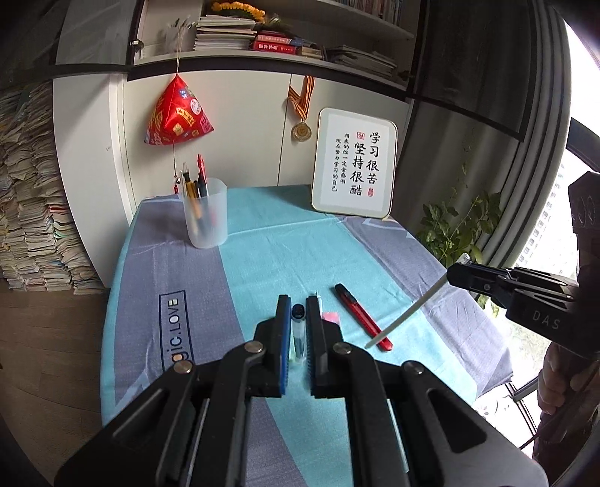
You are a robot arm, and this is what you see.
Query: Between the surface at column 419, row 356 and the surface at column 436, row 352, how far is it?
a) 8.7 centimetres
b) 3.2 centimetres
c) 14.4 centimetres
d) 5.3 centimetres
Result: b
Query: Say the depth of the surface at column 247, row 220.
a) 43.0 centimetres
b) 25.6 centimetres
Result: a
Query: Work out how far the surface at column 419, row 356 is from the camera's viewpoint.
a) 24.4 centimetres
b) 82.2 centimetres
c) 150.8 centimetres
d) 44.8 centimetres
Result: a
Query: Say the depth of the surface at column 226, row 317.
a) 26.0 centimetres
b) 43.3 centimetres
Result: a
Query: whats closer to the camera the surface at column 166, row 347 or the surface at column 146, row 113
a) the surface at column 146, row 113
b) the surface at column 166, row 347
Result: b
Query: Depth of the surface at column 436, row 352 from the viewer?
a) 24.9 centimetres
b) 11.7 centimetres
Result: a
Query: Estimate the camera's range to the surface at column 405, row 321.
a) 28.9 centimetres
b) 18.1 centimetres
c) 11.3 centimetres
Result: a
